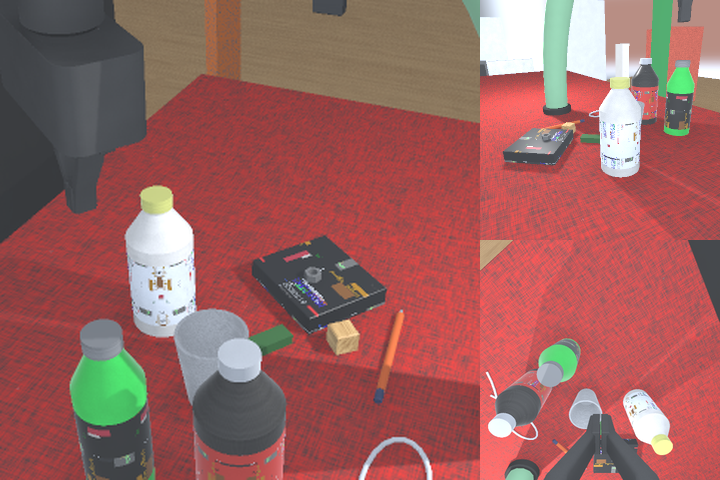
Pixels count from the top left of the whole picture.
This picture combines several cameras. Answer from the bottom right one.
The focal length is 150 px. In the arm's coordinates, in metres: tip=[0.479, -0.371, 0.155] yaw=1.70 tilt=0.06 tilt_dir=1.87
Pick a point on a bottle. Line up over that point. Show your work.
Bottle: pixel (561, 357)
Where the gripper would land: (593, 359)
Offset right in the image ≈ -0.046 m
Offset up in the image ≈ 0.035 m
Image right, in the arm's axes = (cos(yaw), sin(yaw)) = (cos(1.70), sin(1.70)) = (-0.129, 0.992)
Image up, in the arm's axes = (-sin(yaw), cos(yaw)) = (-0.992, -0.129)
Move = offset right × image right + offset up × image up = -0.046 × (-0.129, 0.992) + 0.035 × (-0.992, -0.129) = (-0.029, -0.050) m
Goal = tip + move = (0.479, -0.371) + (-0.029, -0.050) = (0.450, -0.421) m
Length of the move = √((-0.029)² + (-0.050)²) = 0.058 m
Already lined up (within 0.02 m)? 0.058 ≥ 0.02, so no
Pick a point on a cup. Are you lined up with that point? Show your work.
Cup: pixel (584, 408)
Where the gripper would land: (593, 359)
Offset right in the image ≈ -0.026 m
Offset up in the image ≈ -0.115 m
Image right, in the arm's axes = (cos(yaw), sin(yaw)) = (cos(1.70), sin(1.70)) = (-0.129, 0.992)
Image up, in the arm's axes = (-sin(yaw), cos(yaw)) = (-0.992, -0.129)
Move = offset right × image right + offset up × image up = -0.026 × (-0.129, 0.992) + (-0.115) × (-0.992, -0.129) = (0.117, -0.011) m
Goal = tip + move = (0.479, -0.371) + (0.117, -0.011) = (0.596, -0.382) m
Length of the move = √(0.117² + (-0.011)²) = 0.118 m
Lined up (within 0.02 m)? 0.118 ≥ 0.02, so no
